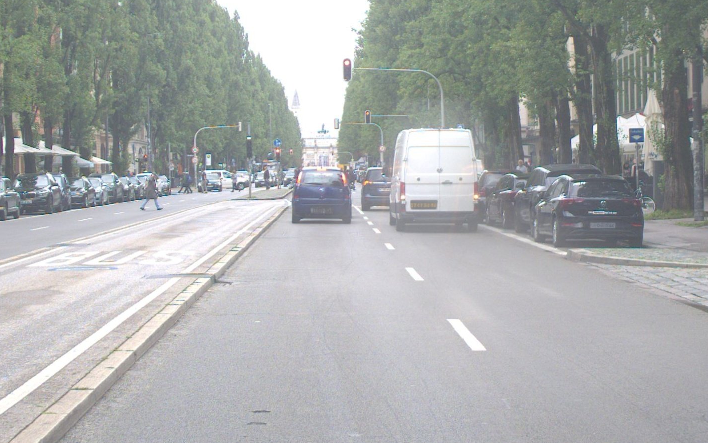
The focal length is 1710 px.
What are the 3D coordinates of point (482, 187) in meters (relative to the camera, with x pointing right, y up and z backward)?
(3.09, 0.81, -41.10)

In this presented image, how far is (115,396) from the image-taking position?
11180 mm

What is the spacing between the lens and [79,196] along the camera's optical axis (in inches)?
2793

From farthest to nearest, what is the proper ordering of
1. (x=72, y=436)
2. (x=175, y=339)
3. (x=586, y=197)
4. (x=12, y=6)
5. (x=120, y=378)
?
(x=12, y=6) → (x=586, y=197) → (x=175, y=339) → (x=120, y=378) → (x=72, y=436)

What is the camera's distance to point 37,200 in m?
67.2

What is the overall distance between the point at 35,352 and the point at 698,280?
1178 cm

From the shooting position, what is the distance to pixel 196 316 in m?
17.3

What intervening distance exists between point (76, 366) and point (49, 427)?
276cm

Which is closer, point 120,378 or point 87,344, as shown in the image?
point 120,378

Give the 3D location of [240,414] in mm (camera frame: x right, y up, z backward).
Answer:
(-706, -1194, -10662)

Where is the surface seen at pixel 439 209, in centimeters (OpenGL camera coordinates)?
(205, 29, -4108)

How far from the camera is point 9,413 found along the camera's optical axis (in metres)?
9.94

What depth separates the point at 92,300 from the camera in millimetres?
18392

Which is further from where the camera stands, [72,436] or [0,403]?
[0,403]

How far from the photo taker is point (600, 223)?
32.8 metres

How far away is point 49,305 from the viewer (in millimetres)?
17611

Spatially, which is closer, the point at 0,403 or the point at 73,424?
the point at 73,424

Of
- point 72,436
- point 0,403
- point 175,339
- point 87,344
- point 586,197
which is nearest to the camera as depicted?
point 72,436

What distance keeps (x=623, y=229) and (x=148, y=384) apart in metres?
21.8

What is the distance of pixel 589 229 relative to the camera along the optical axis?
32739mm

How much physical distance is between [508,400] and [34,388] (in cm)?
314

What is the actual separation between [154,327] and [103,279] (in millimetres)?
6658

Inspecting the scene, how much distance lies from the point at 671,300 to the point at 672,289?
1.90 m
